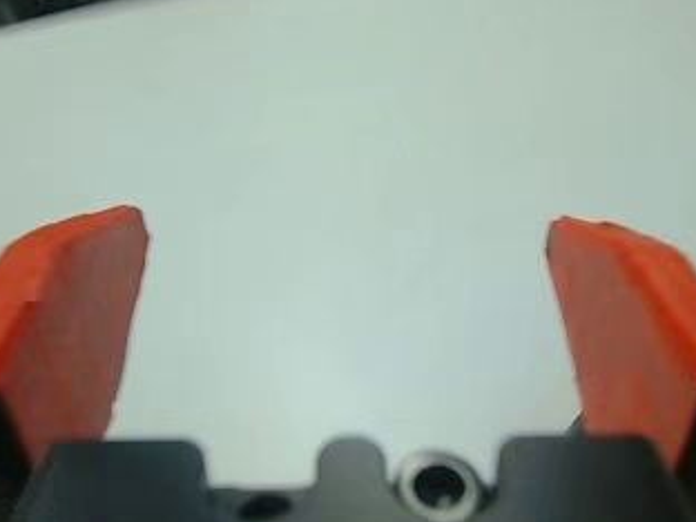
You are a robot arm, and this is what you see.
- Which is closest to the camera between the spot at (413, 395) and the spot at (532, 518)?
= spot at (532, 518)
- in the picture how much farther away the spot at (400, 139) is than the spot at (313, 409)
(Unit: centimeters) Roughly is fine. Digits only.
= 20
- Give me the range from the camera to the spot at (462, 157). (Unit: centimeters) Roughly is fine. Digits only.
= 43
